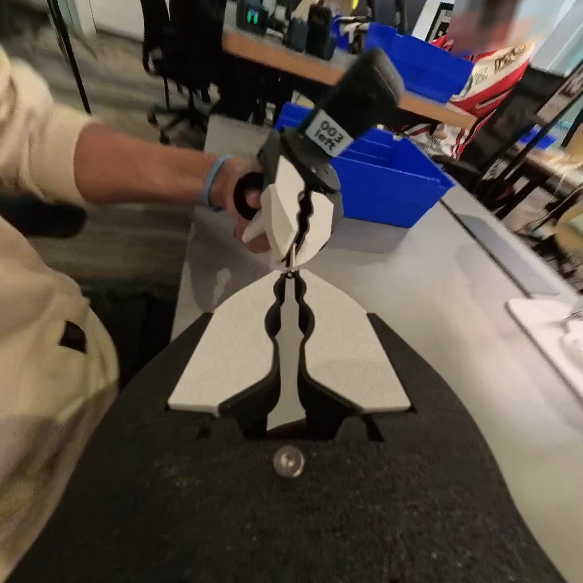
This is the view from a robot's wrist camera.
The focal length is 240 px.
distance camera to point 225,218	361 mm
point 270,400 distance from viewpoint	73 mm
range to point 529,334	382 mm
